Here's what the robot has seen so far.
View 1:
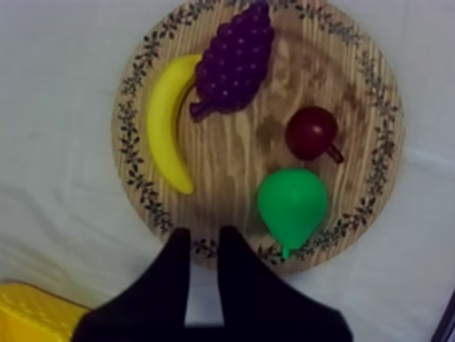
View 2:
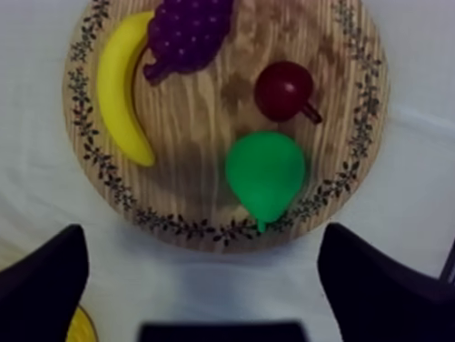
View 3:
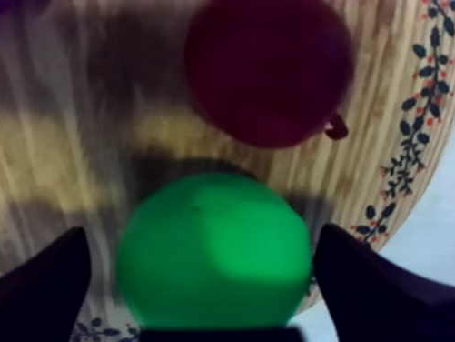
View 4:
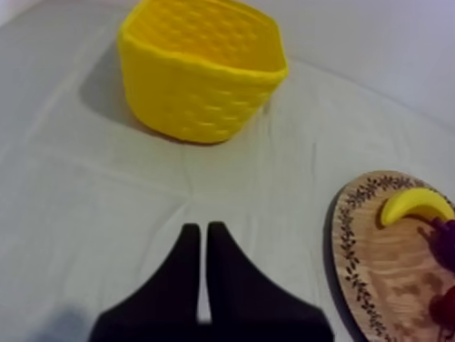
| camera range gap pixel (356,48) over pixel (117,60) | 0.14 metres. |
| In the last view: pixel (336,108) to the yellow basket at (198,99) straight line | 0.34 metres. |
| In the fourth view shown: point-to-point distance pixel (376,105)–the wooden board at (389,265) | 0.40 metres. |
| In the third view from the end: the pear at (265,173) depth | 0.30 metres. |
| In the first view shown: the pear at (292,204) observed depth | 0.34 metres. |
